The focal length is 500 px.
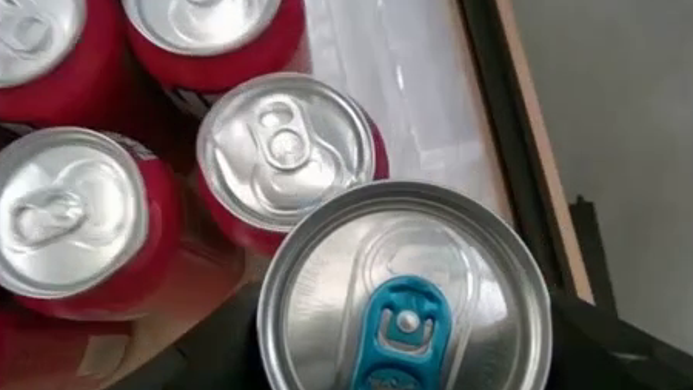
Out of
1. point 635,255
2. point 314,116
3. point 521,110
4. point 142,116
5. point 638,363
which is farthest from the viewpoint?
point 635,255

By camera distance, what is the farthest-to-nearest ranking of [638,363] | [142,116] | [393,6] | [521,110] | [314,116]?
[393,6], [521,110], [142,116], [314,116], [638,363]

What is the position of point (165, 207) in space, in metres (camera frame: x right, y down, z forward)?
(-0.059, 0.004, 0.164)

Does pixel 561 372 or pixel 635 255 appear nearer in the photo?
pixel 561 372

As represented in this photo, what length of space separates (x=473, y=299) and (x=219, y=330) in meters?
0.043

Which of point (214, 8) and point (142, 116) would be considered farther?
point (142, 116)

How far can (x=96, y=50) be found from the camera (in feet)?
0.577

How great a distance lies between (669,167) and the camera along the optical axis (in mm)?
1209

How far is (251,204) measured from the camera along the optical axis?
15.1 centimetres

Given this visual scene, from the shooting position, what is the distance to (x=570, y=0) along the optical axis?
133.0 cm

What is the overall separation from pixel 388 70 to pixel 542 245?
16.1 centimetres

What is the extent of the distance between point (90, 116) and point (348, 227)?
138 millimetres

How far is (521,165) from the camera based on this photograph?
334 mm

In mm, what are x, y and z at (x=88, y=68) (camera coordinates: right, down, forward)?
(-89, -43, 176)

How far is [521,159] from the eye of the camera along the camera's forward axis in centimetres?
33.6

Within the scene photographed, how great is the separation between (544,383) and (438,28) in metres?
0.333

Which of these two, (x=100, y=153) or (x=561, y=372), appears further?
(x=100, y=153)

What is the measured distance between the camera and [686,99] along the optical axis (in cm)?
125.9

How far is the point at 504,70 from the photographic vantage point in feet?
1.166

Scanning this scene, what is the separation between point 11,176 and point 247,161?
3.05 inches

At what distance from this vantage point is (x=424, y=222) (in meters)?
0.091

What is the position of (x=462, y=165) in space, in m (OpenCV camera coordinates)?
(0.079, -0.019, 0.344)

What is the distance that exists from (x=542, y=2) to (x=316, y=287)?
1434 millimetres
